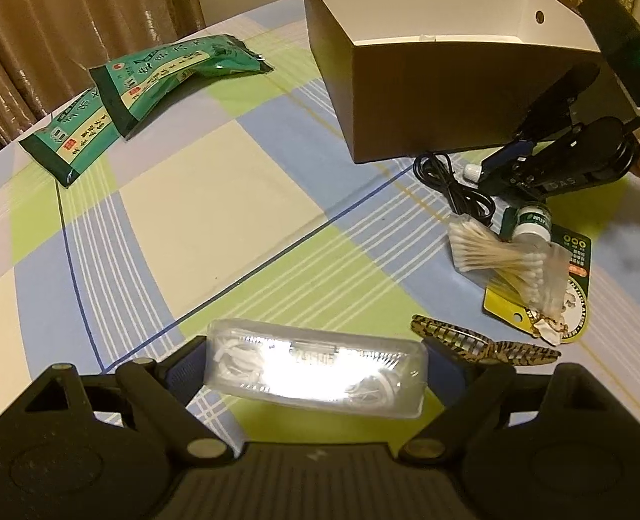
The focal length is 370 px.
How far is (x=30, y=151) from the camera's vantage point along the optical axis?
38.6cm

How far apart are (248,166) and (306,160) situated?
0.192 feet

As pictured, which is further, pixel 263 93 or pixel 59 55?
pixel 59 55

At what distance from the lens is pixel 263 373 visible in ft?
0.41

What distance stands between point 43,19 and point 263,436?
1464mm

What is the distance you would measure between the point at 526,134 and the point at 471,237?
11.0 centimetres

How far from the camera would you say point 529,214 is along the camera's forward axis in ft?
0.89

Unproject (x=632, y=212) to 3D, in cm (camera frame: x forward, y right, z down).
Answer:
(29.9, 34.1, -5.0)

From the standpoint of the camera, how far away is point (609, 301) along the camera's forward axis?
0.25m

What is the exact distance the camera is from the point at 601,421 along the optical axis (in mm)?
56

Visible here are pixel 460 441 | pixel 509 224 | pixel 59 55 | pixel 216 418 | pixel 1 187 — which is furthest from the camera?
pixel 59 55

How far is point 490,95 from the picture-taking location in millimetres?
290

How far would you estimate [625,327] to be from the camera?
0.783 ft

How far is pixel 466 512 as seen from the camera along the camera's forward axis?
0.147ft

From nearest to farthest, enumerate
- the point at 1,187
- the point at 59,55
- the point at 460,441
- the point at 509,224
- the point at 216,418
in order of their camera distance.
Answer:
1. the point at 460,441
2. the point at 216,418
3. the point at 509,224
4. the point at 1,187
5. the point at 59,55

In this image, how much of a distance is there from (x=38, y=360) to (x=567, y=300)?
46.2cm

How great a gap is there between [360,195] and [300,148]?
0.09 m

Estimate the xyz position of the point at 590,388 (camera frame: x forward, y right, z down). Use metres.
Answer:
(0.070, 0.066, 0.032)

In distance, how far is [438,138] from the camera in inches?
13.18

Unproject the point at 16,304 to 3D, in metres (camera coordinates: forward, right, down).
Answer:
(0.291, -0.314, 0.048)

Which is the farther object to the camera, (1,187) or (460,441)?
(1,187)

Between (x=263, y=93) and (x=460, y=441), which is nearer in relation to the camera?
(x=460, y=441)

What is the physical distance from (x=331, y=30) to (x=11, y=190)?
467 millimetres
